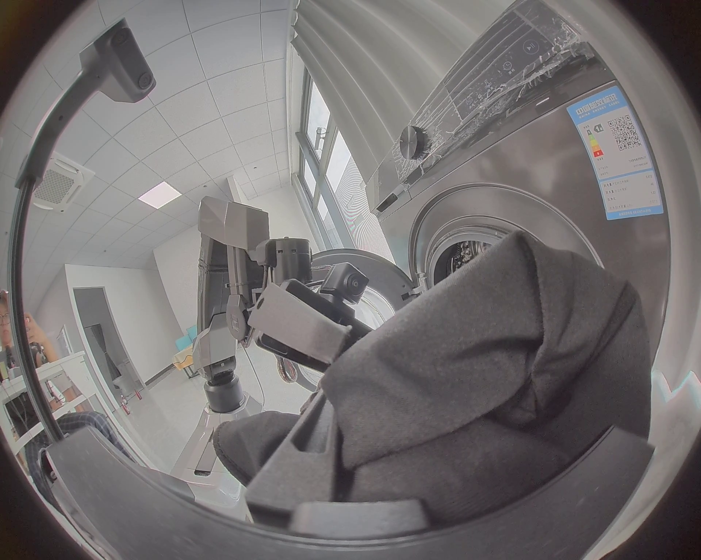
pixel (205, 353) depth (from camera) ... 1 foot
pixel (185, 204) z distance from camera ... 9 feet
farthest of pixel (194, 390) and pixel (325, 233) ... Pixel (325, 233)
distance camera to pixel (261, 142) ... 8 feet
